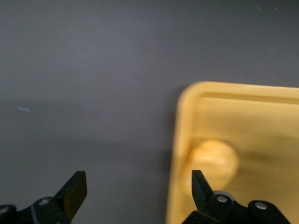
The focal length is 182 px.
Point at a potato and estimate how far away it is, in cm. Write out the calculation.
Position in the image: (212, 161)
Edges: (187, 161), (231, 179)
Size in the image = sqrt((231 - 187)^2 + (179 - 161)^2) = 48 px
Physical size: about 7.3 cm
Depth = focal length * physical size / size in the image = 182 * 7.3 / 48 = 27.7 cm
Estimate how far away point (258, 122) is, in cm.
27.1
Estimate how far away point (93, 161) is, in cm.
31.0
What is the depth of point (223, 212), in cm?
9.4
